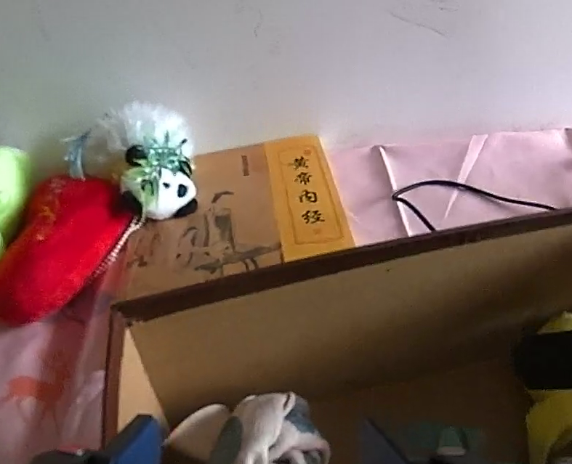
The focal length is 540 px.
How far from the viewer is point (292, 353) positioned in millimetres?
274

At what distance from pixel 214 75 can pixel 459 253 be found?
0.309m

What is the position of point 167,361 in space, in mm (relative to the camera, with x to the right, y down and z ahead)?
(-59, 64, 258)

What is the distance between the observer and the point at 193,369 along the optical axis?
265 millimetres

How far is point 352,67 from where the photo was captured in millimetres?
493

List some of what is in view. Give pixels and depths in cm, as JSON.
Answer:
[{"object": "brown cardboard box", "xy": [392, 277], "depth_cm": 25.9}, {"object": "yellow book", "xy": [261, 212], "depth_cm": 44.4}, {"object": "panda plush", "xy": [166, 183], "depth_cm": 44.4}, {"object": "knotted yellow towel", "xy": [570, 415], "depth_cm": 24.4}, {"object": "red pouch", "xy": [57, 255], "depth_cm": 38.0}]

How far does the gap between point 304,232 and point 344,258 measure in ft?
0.555

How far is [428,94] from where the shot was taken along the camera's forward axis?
51.6 cm

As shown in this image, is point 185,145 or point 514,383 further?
point 185,145

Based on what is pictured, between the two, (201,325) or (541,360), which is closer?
(541,360)

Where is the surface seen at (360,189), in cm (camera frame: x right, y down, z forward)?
(6.6, -3.8, 47.9)

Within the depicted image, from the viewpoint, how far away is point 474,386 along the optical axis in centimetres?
30.0

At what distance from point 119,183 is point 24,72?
150mm

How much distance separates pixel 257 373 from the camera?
0.910ft

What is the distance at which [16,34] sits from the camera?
42.3 centimetres

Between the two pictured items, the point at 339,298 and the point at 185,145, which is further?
the point at 185,145

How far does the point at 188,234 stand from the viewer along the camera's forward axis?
0.434m

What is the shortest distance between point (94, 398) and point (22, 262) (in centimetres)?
12.5
